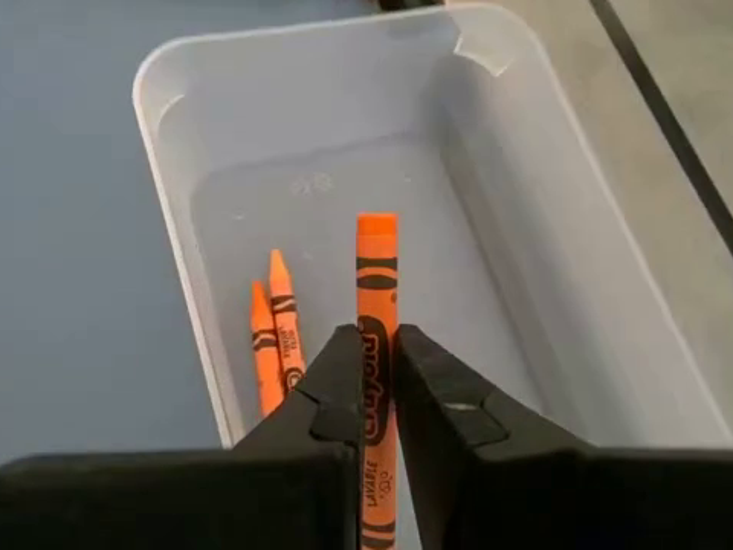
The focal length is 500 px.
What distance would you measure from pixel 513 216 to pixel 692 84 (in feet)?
5.528

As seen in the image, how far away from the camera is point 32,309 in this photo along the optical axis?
16.1 cm

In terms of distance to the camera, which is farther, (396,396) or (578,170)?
(578,170)

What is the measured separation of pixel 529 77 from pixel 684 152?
1514 mm

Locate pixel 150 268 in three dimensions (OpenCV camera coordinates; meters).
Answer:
(-0.079, -0.003, 0.174)

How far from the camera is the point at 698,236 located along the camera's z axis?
1.236 metres

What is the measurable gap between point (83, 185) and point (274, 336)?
92mm

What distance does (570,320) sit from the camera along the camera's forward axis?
17.6 cm

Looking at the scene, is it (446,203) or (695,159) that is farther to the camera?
(695,159)

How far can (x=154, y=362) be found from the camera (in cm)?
16.6

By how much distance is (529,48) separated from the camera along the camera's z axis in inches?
6.44

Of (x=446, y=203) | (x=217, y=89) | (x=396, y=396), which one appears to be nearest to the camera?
(x=396, y=396)

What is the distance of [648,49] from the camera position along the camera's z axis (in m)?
1.510

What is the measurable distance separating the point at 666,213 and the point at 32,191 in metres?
1.354

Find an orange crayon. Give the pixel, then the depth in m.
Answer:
(376, 275), 0.103 m

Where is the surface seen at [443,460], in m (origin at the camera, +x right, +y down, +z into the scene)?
(0.011, 0.026, 0.070)

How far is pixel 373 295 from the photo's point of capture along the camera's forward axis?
102mm

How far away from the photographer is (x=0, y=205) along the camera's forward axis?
167 millimetres
